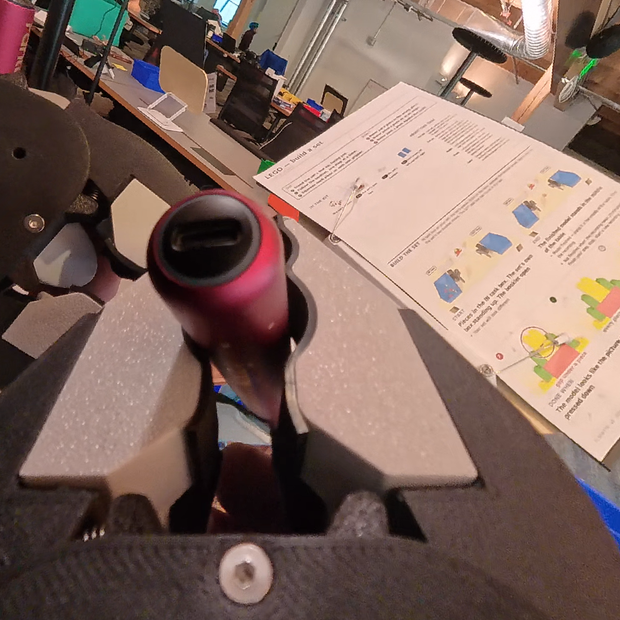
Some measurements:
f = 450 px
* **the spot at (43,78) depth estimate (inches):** 39.6
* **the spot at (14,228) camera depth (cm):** 12.6
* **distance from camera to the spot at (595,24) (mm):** 4680
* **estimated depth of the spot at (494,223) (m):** 0.500
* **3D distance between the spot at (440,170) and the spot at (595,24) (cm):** 565.0
